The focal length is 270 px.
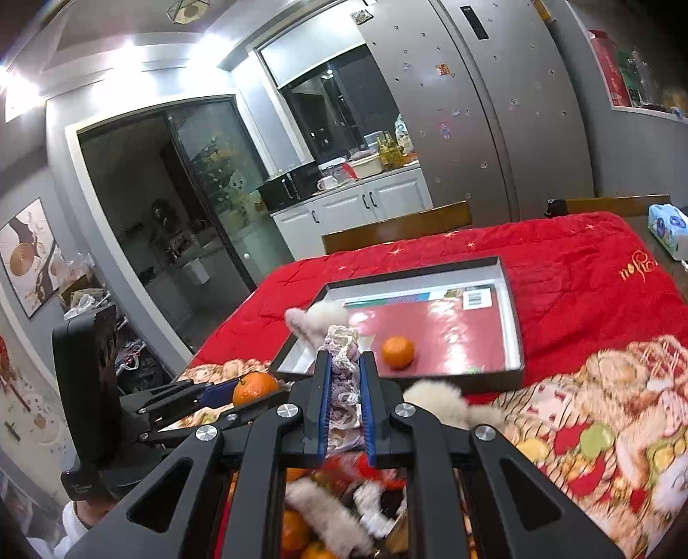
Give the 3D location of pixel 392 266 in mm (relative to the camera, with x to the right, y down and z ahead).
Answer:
(101, -54, 536)

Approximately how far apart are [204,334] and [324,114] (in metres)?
2.505

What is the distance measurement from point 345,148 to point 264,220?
94.8 centimetres

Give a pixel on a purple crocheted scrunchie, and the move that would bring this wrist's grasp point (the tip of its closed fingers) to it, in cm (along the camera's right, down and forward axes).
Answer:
(342,370), offset (-0.1, -0.3, -1.9)

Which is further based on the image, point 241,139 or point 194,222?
point 194,222

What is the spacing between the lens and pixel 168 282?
3200 mm

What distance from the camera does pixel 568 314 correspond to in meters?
0.239

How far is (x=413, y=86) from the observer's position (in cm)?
89.2

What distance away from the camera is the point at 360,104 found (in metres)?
1.714

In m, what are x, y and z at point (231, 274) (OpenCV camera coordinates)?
(-1.100, -0.172, 2.438)

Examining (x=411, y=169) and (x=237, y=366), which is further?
(x=411, y=169)

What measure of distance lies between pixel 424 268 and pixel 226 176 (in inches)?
80.29

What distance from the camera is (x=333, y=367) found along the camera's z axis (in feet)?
0.363

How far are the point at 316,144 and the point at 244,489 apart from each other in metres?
2.465

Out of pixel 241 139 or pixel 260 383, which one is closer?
pixel 260 383

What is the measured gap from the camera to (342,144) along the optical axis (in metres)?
2.005

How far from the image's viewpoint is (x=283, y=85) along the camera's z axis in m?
1.766

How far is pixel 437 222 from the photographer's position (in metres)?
0.723
